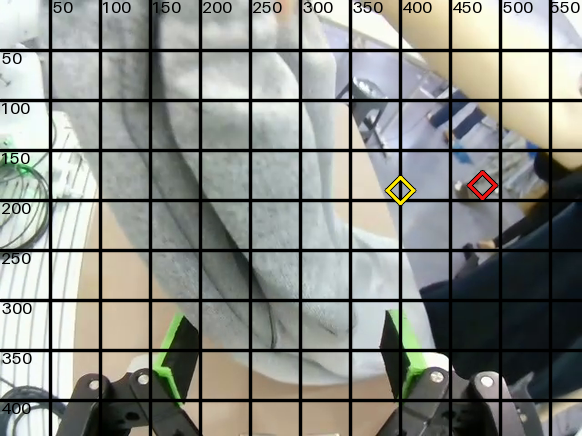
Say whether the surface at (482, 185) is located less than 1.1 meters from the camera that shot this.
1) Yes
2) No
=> 2)
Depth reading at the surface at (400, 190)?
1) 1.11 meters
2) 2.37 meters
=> 2)
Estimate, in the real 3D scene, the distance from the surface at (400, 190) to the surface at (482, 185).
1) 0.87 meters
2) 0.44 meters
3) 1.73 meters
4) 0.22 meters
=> 1)
